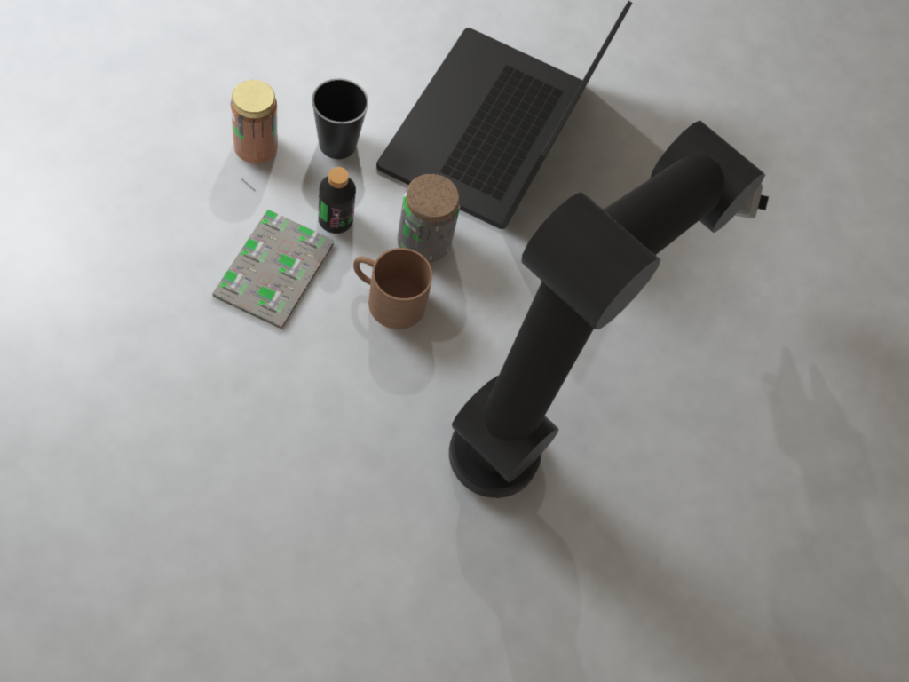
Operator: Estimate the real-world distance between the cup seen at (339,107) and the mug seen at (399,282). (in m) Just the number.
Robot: 0.32
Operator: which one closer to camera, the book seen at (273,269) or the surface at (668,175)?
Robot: surface at (668,175)
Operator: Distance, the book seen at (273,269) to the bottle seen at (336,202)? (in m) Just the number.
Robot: 0.14
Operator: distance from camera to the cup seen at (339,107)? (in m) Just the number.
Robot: 1.89
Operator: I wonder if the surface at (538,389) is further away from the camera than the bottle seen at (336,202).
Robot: No.
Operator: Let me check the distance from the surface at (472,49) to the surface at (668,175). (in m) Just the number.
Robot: 0.73
